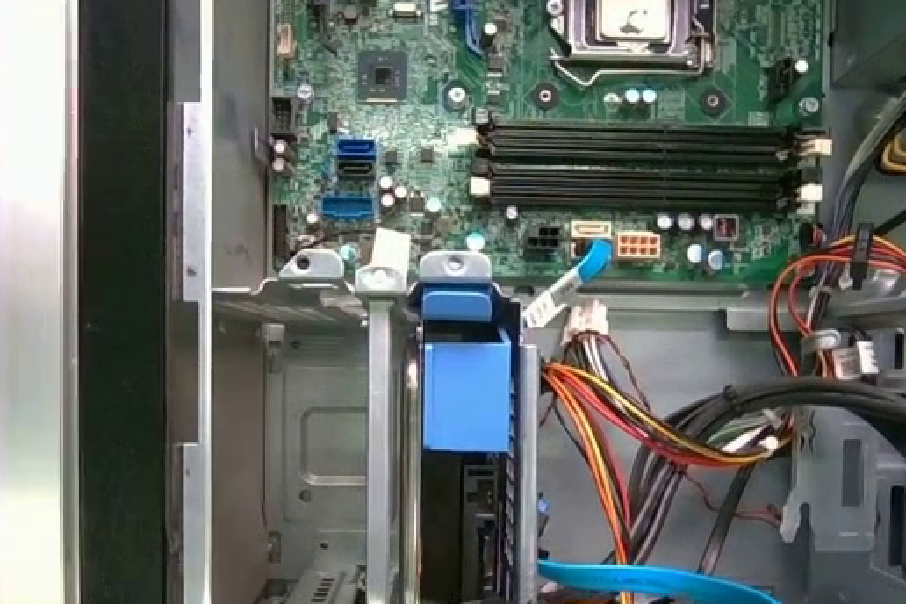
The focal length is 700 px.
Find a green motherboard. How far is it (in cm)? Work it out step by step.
Pixel: (515, 104)
Opposite edges: (273, 115), (820, 115)
Span in the image = 820 − 273 = 547 px
True span ≈ 24.6 cm
Distance from the camera = focal length × true span / span in the image = 700 × 24.6 / 547 = 31.5 cm
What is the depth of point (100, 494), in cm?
15.1
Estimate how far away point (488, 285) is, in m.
0.17
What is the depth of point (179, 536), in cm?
15.7
